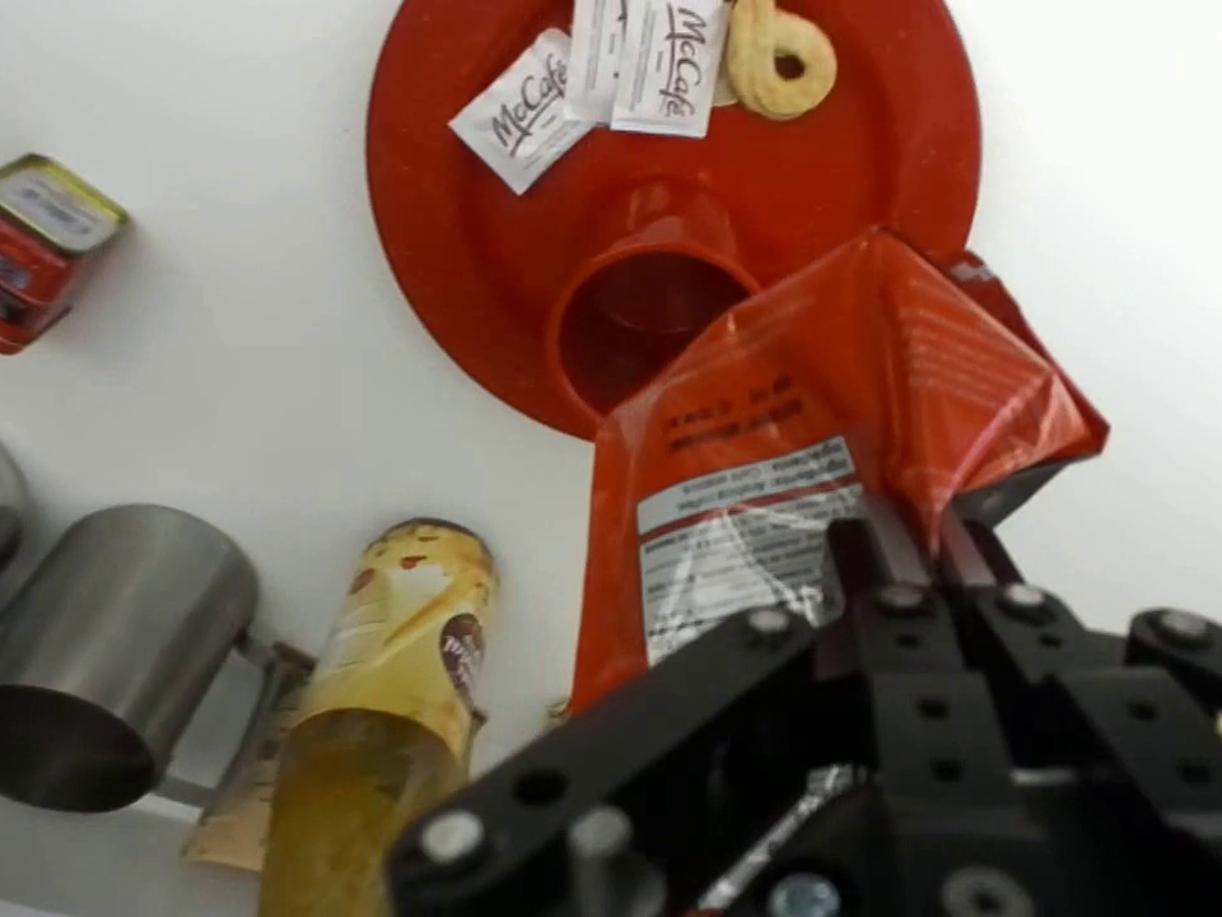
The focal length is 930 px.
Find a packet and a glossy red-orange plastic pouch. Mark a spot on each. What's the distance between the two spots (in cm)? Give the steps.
Packet: at (516, 125), depth ≈ 39.0 cm
Glossy red-orange plastic pouch: at (872, 383), depth ≈ 17.0 cm
Gap across the image ≈ 17.1 cm
Depth gap = 39.0 - 17.0 = 22.0 cm
Straight-line distance = √(gap across the image² + depth gap²) = √(17.1² + 22.0²) = 27.9 cm
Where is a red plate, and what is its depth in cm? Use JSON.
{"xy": [872, 161], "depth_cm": 40.7}
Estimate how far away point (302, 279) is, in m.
0.43
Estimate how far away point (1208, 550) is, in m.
0.54
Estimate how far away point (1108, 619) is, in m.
0.57
